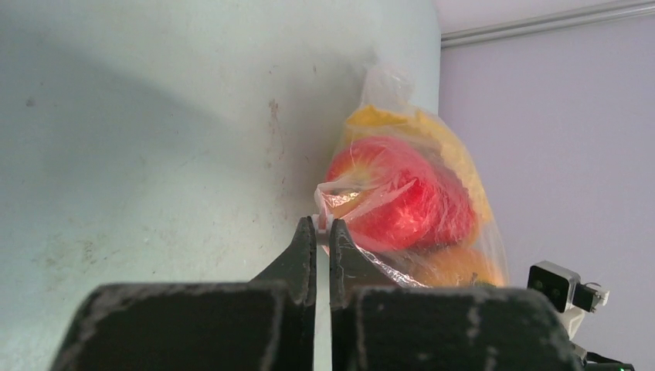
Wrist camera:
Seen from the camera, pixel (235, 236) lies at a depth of 20 cm.
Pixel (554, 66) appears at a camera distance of 74 cm.
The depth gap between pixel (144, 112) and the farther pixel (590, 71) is 56 cm.
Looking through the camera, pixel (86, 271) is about 13 cm away.
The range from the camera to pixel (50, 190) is 12 cm.
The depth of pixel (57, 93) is 12 cm.
